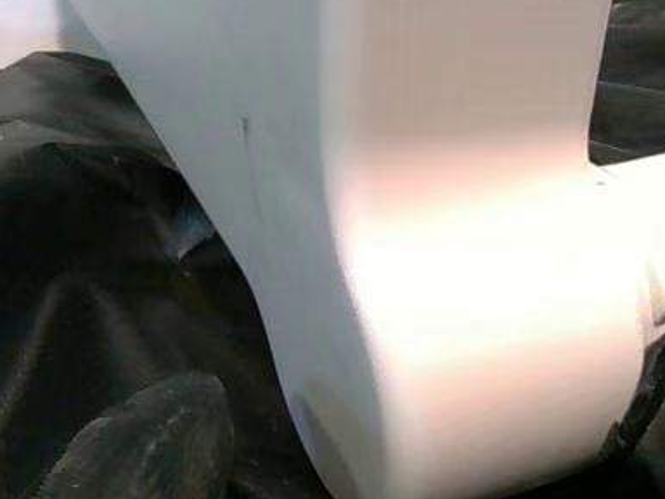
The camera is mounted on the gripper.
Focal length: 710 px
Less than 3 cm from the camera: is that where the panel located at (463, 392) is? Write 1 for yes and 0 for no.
0
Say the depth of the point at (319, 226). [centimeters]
about 8.8 cm
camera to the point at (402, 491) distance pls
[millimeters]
about 87 mm
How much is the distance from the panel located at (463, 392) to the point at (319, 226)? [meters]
about 0.027 m
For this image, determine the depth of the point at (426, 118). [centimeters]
about 8.3 cm
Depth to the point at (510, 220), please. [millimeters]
about 88 mm
